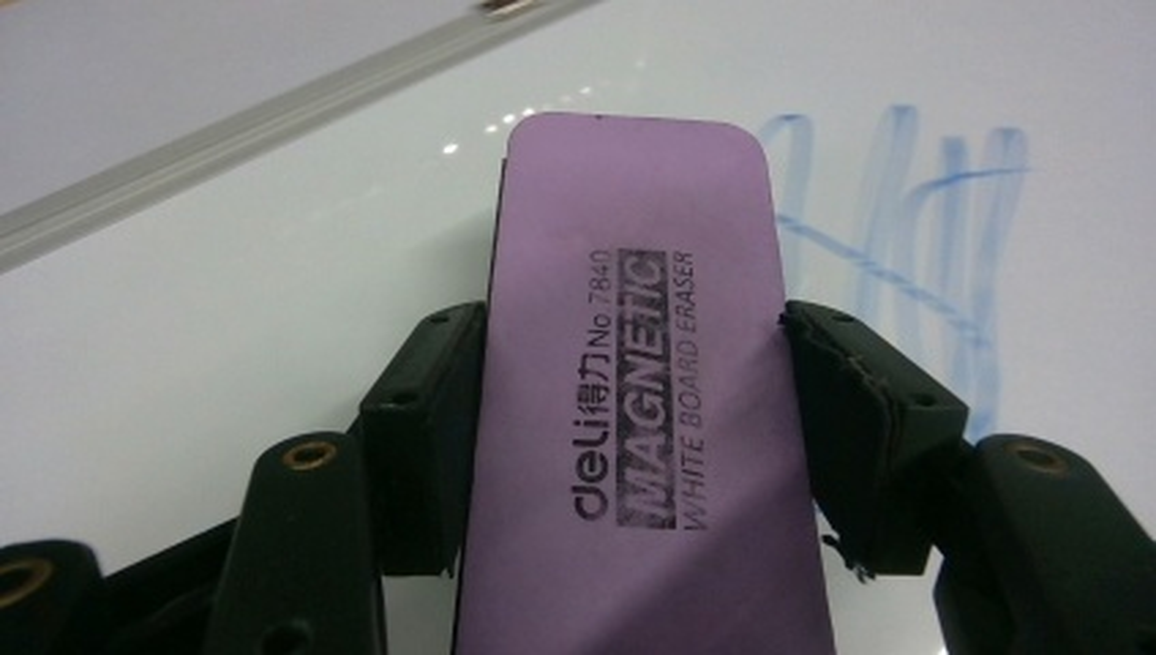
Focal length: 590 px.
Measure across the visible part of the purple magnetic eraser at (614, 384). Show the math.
Real size ~ 4.3 cm
Edge pixels: (483, 384), (792, 384)
Size in pixels = 792 - 483 = 309 px
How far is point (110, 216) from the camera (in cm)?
15.3
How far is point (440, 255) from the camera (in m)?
0.15
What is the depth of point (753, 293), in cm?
9.0
